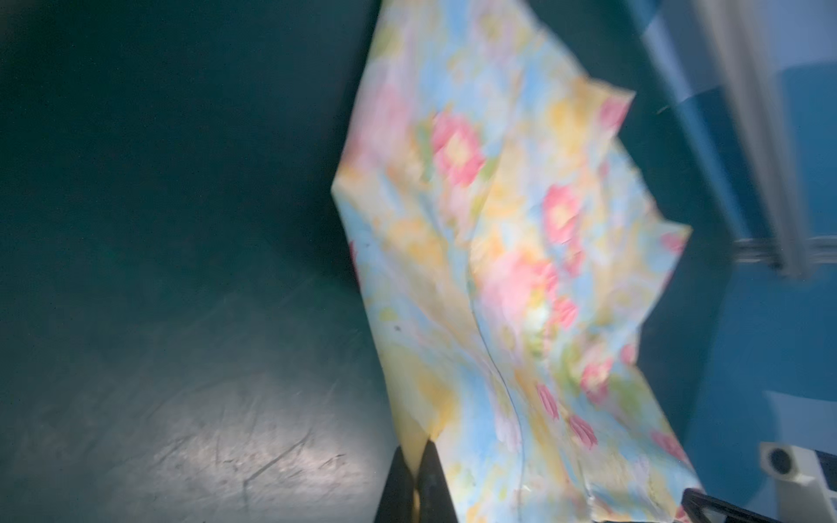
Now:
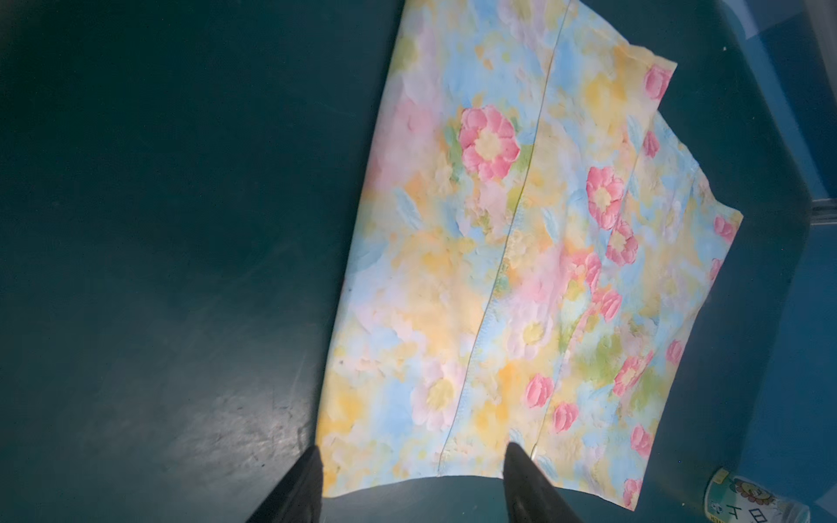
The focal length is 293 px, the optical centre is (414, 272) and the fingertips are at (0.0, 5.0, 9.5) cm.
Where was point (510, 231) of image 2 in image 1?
[472, 237]
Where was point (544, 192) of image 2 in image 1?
[503, 204]
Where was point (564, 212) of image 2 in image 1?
[521, 224]
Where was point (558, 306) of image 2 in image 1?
[521, 313]
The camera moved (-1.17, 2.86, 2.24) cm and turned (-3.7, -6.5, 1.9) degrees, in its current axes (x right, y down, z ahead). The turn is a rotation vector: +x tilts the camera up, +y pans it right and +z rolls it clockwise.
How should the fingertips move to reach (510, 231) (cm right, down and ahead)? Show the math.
Match in image 1: (472, 237)
Lens distortion: small, but non-square pixels can throw off triangulation
Depth by eye ≈ 21.9 cm
Right of the camera ≈ 7.2 cm
Down from the camera ≈ -2.8 cm
Offset = (right, down, depth) − fingertips = (7.2, -2.8, 21.9) − (0.0, 5.0, 9.5) = (7.2, -7.8, 12.4) cm
Between the fingers? no
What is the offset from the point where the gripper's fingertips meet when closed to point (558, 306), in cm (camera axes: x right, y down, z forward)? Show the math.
Match in image 1: (521, 313)
Lens distortion: small, but non-square pixels can throw off triangulation
Depth by eye ≈ 25.3 cm
Right of the camera = (x − centre x) × depth ÷ focal length = (558 − 414) × 25.3 ÷ 293 = 12.4 cm
Down from the camera = (y − centre y) × depth ÷ focal length = (306 − 272) × 25.3 ÷ 293 = 2.9 cm
Offset = (right, down, depth) − fingertips = (12.4, 2.9, 25.3) − (0.0, 5.0, 9.5) = (12.4, -2.1, 15.8) cm
Between the fingers? no
